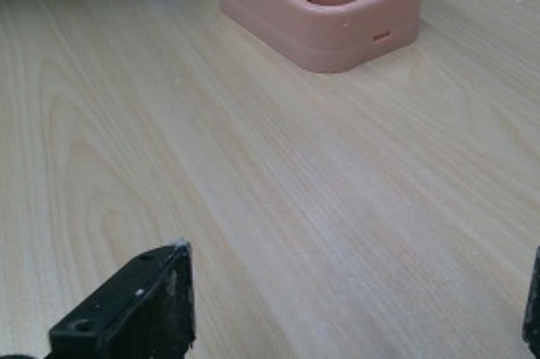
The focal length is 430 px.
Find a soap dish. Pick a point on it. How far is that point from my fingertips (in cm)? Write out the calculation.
Where the fingertips would meet: at (351, 258), depth: about 11.2 cm
Soap dish: at (330, 30), depth: about 21.9 cm
Ahead = object depth - fingertip depth = 21.9 - 11.2 = 10.7 cm
Right of the fingertips: about -0.2 cm
Down from the fingertips: about -11.0 cm
Straight-line distance = sqrt(ahead^2 + right^2 + down^2) = sqrt(10.7^2 + (-0.2)^2 + (-11.0)^2) = 15.3 cm
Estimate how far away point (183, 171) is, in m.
0.185
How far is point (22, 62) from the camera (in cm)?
23.5
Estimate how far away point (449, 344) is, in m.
0.138
